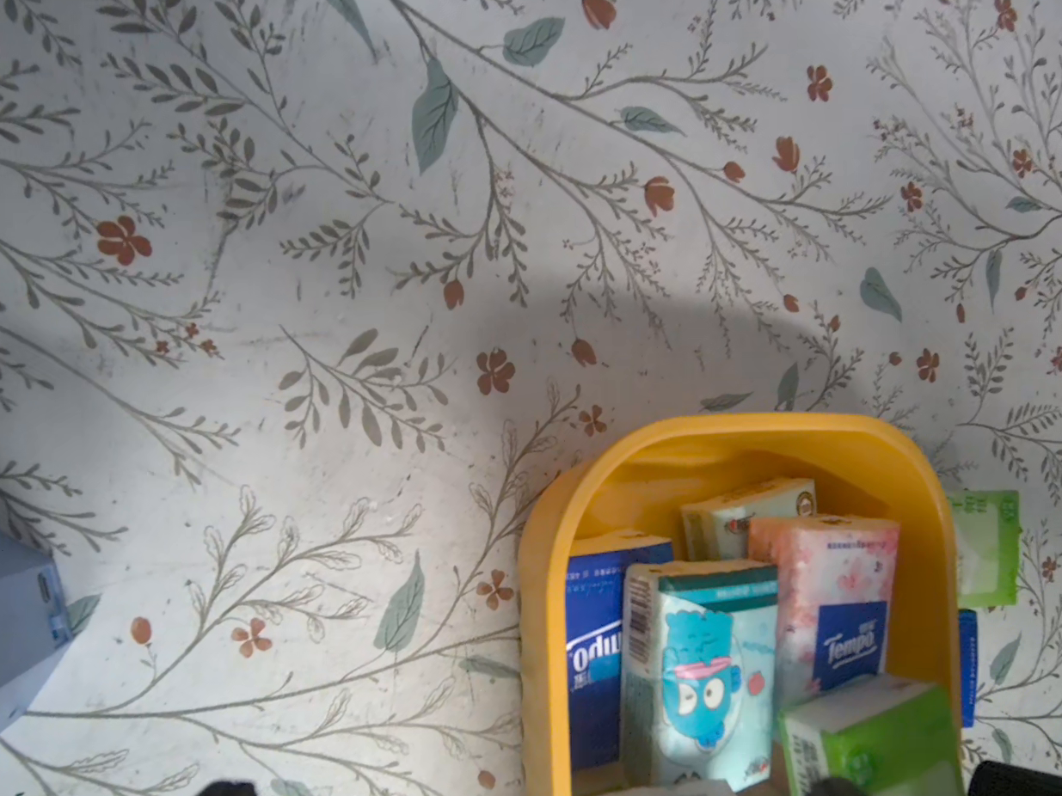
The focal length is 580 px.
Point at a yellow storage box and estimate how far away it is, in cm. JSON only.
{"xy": [679, 462], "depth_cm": 24.0}
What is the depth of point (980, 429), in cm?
30.7
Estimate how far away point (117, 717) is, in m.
0.18
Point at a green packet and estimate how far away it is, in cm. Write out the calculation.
Position in the image: (983, 512)
Edges: (983, 492), (988, 606)
Apparent span = √((988 − 983)² + (606 − 492)²) = 114 px
True span ≈ 5.0 cm
Depth = focal length × true span ÷ apparent span = 580 × 5.0 ÷ 114 = 25.4 cm
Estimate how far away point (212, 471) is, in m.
0.19
